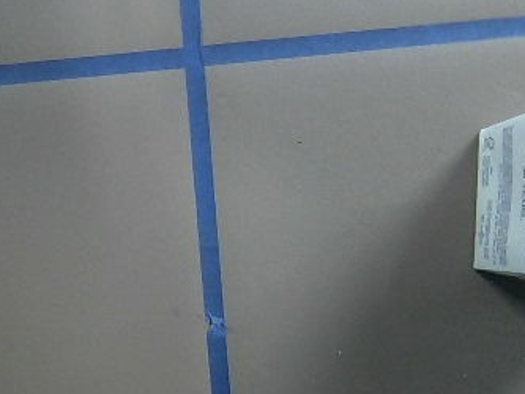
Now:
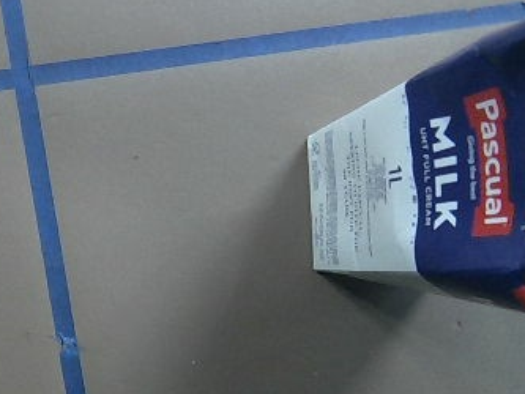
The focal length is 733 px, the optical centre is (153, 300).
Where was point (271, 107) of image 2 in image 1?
[444, 99]
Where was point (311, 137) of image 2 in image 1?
[484, 132]
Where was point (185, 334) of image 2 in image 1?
[333, 324]
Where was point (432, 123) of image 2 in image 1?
out of view
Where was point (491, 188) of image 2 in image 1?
out of view
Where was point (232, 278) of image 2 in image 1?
[387, 270]
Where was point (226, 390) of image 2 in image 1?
[370, 383]
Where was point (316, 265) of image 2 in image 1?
[477, 264]
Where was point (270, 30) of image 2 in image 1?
[450, 18]
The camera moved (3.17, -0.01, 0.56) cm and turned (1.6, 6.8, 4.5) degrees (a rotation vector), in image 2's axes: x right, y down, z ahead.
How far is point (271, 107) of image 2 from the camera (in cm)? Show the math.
Same point in image 1: (444, 99)
Lens distortion: small
Corrected for the turn = (444, 99) rotated by (-1.6, -6.8, -4.5) degrees = (331, 110)
Shift in x = 331 - 271 = 60 px
Pixels from centre = 331 - 153 = 178 px
Depth = (focal length * move right - pixels from centre * move ahead) / shift = (733 * 3.17 - 178 * 0.56) / 60 = (2323.61 - 99.68) / 60 = 2223.93 / 60 = 37.1 cm
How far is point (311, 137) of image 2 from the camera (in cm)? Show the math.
Same point in image 1: (484, 132)
Lens distortion: small
Corrected for the turn = (484, 132) rotated by (-1.6, -6.8, -4.5) degrees = (370, 139)
Shift in x = 370 - 311 = 59 px
Pixels from centre = 370 - 153 = 217 px
Depth = (focal length * move right - pixels from centre * move ahead) / shift = (733 * 3.17 - 217 * 0.56) / 59 = (2323.61 - 121.52) / 59 = 2202.09 / 59 = 37.3 cm
